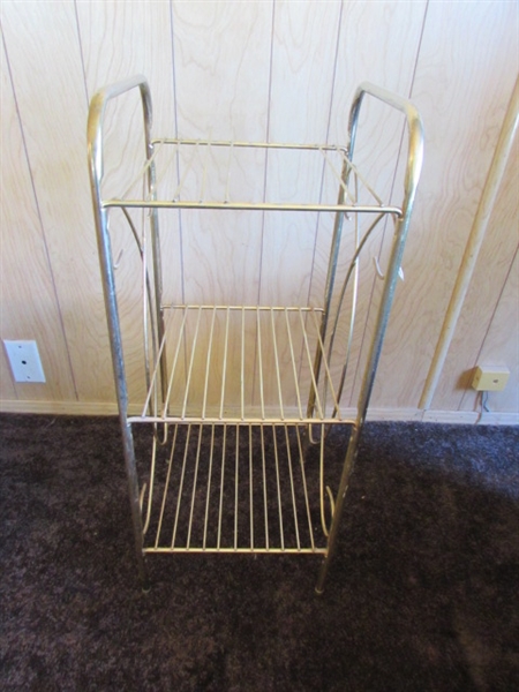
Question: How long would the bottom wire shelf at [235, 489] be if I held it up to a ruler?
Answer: Around 31.5 centimeters long.

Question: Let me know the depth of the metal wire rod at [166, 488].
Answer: The depth is 107.1 centimeters.

